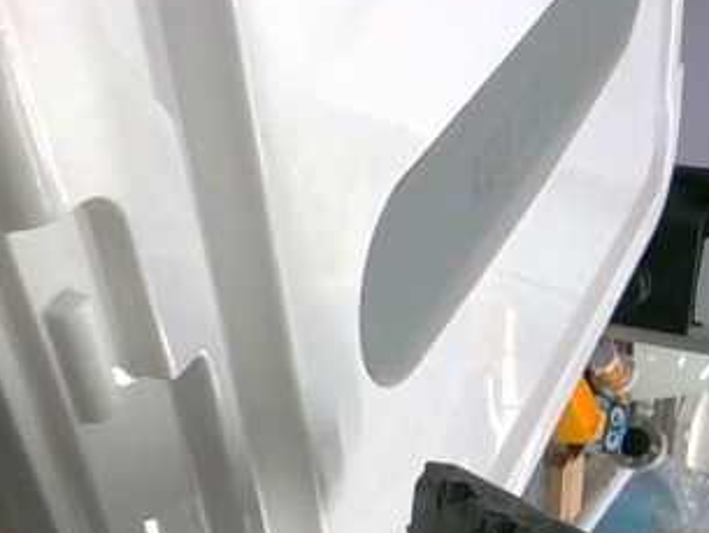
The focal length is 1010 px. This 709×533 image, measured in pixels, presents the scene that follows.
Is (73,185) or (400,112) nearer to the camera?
(73,185)

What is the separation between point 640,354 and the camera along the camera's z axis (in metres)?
1.042

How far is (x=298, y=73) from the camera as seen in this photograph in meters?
0.127

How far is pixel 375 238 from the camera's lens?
0.521 feet

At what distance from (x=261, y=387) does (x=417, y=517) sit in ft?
0.107

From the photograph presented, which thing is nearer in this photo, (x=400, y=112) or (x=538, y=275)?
(x=400, y=112)

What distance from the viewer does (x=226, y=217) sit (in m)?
0.120

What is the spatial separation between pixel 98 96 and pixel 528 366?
17.7 centimetres

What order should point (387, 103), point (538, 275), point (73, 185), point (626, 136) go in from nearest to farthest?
point (73, 185), point (387, 103), point (538, 275), point (626, 136)

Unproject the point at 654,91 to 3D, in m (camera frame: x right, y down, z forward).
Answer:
(0.086, -0.051, 0.328)

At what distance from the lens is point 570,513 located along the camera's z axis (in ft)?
3.410

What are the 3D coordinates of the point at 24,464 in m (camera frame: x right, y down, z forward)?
(-0.033, 0.020, 0.097)

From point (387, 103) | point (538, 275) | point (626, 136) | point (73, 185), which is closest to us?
point (73, 185)

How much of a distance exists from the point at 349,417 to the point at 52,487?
0.209ft

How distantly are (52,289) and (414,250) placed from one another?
3.51 inches

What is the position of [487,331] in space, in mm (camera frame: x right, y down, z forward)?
(26, 14, 221)

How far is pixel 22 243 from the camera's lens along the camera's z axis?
9.0cm

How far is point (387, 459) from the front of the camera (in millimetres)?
178

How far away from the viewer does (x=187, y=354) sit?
11.5 centimetres

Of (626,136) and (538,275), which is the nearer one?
(538,275)

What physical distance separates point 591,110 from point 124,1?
18.7 centimetres

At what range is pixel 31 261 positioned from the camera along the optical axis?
0.092 m

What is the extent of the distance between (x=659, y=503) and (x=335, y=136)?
107.0 cm
